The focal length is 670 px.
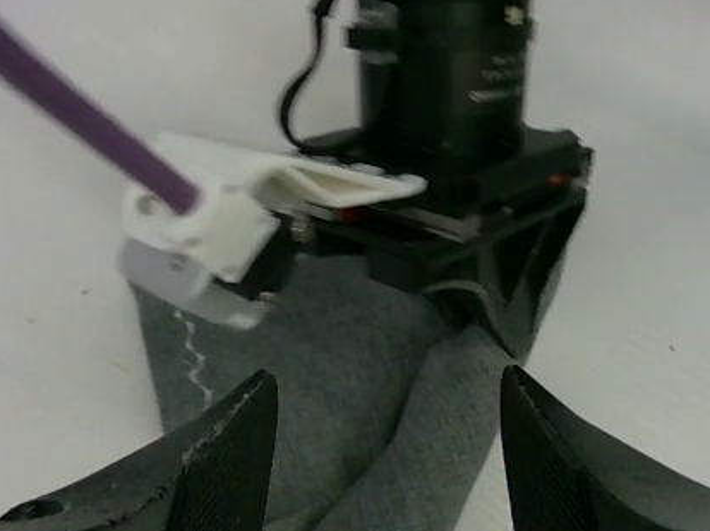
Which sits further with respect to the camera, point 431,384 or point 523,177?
point 431,384

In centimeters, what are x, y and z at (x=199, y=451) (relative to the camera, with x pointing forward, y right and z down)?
(9.9, -2.3, 2.8)

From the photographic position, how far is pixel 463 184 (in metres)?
0.201

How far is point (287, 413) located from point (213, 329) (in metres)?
0.056

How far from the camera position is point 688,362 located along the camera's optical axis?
30.7 centimetres

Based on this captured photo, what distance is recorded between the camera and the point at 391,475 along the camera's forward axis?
0.264 meters

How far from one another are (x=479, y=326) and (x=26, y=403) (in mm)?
214

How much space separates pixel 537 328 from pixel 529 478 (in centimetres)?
18.8

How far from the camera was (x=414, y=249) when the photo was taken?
0.652 ft

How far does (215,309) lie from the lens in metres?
0.175

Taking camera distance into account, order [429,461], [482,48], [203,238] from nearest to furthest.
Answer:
[203,238] → [482,48] → [429,461]

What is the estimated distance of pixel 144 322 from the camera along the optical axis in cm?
33.3

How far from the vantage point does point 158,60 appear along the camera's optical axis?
42.2 centimetres

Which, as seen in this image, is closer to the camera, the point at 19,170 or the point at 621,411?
the point at 621,411

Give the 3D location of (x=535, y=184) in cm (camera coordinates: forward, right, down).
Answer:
(22.4, 6.1, -2.7)

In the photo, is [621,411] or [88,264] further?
[88,264]

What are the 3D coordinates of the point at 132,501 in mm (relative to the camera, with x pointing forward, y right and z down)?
(81, -27, 28)

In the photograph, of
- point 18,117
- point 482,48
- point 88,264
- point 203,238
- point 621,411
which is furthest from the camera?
point 18,117

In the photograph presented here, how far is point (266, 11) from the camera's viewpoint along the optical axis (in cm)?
43.6

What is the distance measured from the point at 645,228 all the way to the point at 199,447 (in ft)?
0.988

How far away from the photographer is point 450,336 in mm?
291

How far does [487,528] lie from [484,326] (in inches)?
3.48

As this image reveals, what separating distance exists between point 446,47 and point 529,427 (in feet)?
0.415
